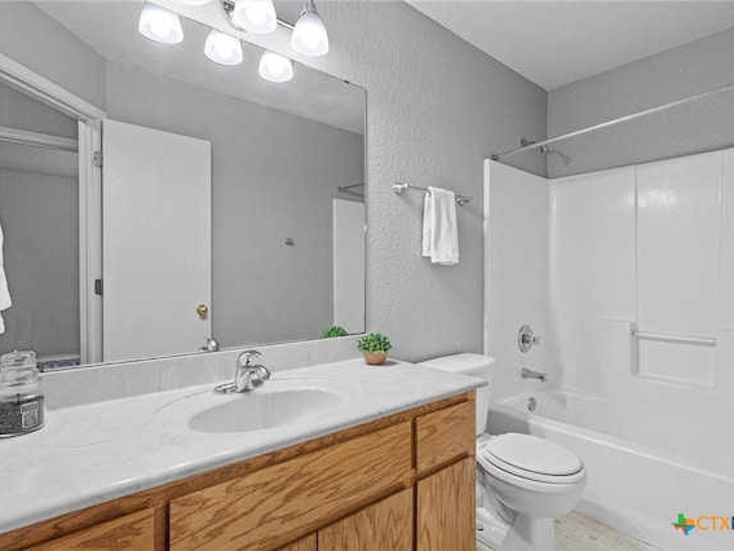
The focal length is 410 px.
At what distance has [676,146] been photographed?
2.35 metres

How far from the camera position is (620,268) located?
2497 millimetres

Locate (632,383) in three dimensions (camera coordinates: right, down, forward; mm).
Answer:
(1583, 643, 2406)

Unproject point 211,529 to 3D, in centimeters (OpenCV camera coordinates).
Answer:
(-29, 47, 75)

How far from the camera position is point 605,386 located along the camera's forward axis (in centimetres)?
252

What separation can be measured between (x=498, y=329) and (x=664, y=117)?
160cm

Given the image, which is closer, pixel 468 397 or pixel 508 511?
pixel 468 397

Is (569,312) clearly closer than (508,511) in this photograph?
No

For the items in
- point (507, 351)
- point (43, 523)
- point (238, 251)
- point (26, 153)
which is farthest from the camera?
point (507, 351)

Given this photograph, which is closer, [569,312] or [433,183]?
[433,183]

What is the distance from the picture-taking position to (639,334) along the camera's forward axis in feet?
7.97

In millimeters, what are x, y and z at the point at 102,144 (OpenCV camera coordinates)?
(-732, -364, 1129)

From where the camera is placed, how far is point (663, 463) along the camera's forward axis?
1.68 meters

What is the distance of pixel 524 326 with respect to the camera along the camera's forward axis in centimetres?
256

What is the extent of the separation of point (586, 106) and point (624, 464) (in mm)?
2202

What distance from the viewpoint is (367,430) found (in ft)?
3.29

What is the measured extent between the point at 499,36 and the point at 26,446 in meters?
2.57

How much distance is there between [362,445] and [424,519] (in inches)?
13.7

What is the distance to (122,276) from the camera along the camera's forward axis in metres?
1.16

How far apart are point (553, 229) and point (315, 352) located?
2.06m

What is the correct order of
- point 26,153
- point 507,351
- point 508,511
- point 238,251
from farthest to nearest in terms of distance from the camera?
point 507,351 > point 508,511 > point 238,251 > point 26,153

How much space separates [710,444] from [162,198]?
2802 mm

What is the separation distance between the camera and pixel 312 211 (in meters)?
1.58
